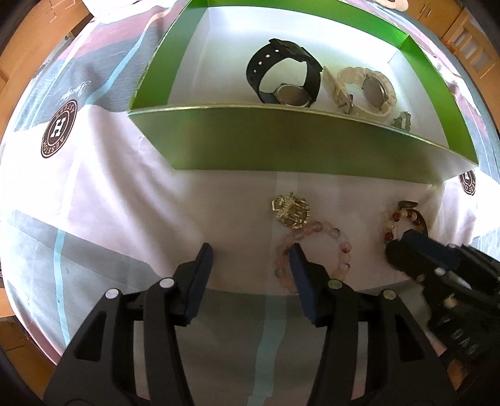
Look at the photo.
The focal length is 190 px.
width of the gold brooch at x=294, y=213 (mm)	27
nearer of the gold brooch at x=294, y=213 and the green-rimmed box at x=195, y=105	green-rimmed box
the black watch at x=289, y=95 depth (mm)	149
